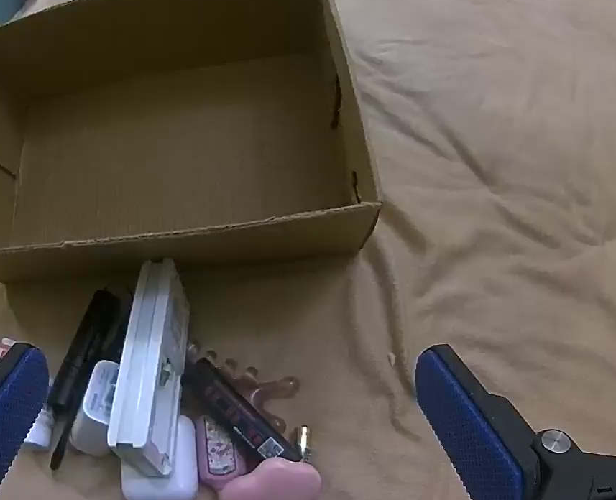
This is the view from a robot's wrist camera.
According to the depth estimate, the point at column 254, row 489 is 0.188 m from the camera.
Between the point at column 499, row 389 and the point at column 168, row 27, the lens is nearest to the point at column 499, row 389.
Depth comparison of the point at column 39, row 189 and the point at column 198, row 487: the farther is the point at column 39, row 189.
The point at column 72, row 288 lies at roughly 0.286 m from the camera.
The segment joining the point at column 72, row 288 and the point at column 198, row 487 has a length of 0.170 m.
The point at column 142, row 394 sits 0.188 m from the camera.
